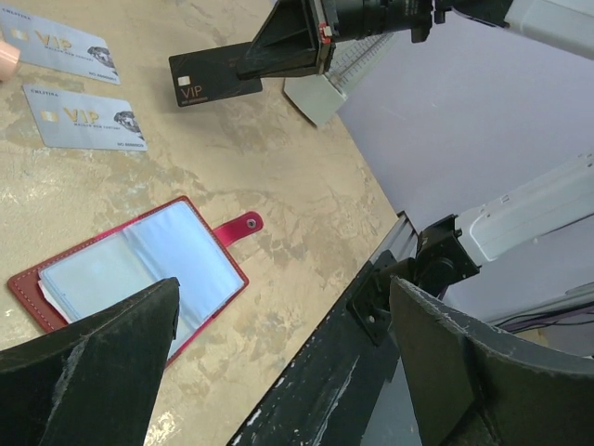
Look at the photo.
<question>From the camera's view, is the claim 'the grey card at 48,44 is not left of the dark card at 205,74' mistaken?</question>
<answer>Yes.</answer>
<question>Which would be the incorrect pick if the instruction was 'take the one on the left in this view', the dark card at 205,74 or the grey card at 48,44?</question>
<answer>The dark card.</answer>
